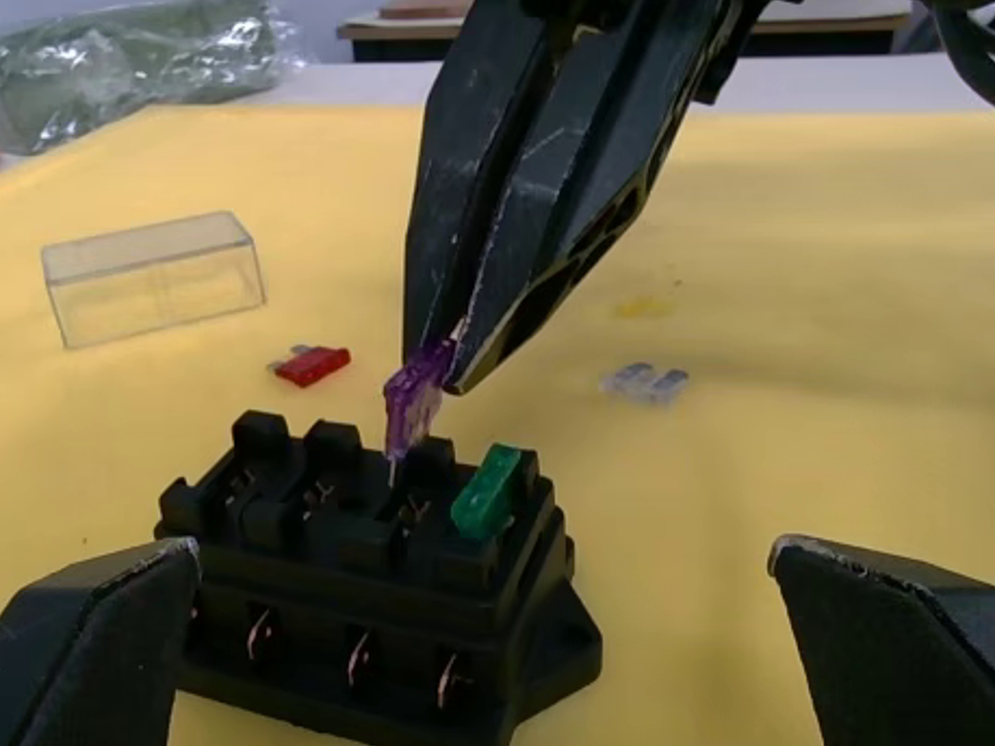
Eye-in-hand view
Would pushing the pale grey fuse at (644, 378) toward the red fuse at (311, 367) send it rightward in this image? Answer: no
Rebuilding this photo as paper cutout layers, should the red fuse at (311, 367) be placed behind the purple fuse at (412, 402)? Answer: yes
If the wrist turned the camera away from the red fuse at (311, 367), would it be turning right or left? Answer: right
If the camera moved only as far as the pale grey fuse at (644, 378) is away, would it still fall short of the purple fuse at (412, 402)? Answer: no
